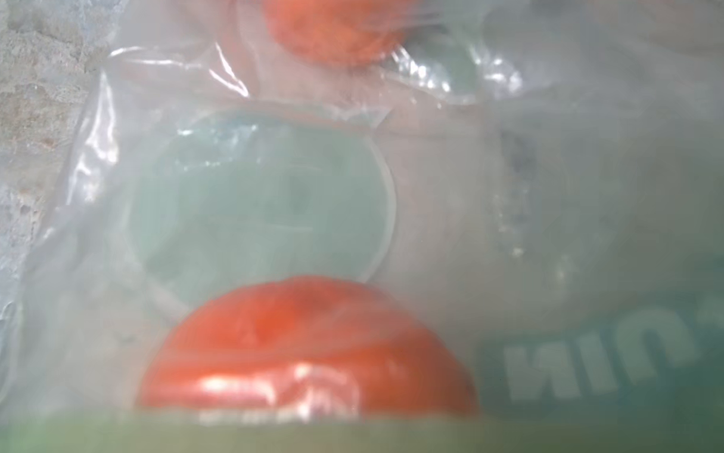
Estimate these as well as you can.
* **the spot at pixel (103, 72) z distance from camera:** 18.5 cm
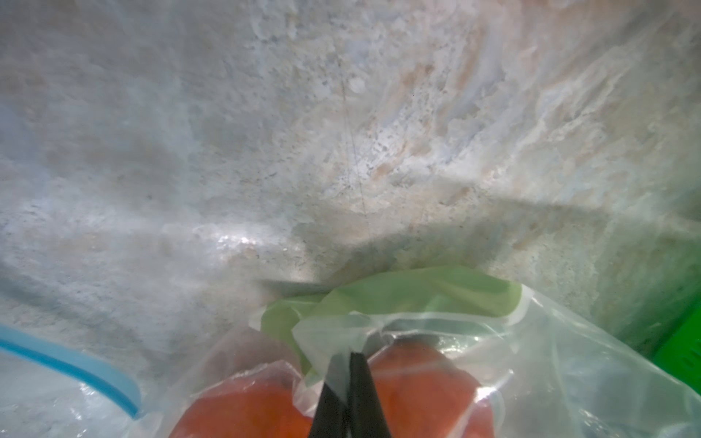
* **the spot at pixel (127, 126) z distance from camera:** 8.4 cm
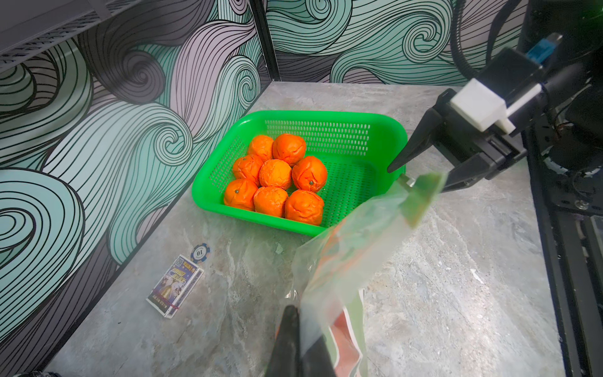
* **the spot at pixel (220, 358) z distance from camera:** 32.5 cm
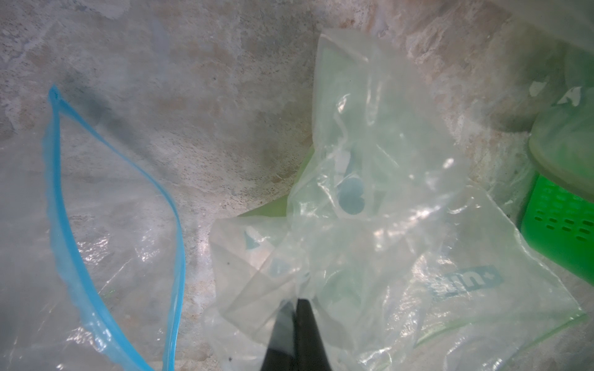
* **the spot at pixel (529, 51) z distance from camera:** 19.6 cm
